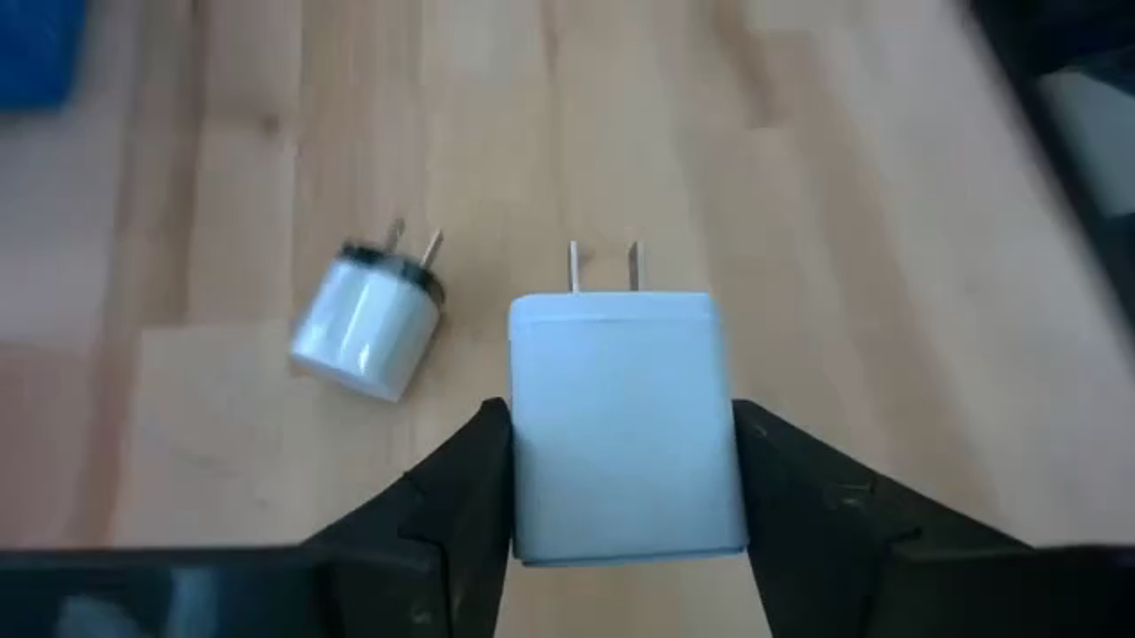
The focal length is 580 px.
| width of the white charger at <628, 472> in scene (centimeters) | 3.5 |
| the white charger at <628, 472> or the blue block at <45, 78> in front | white charger |
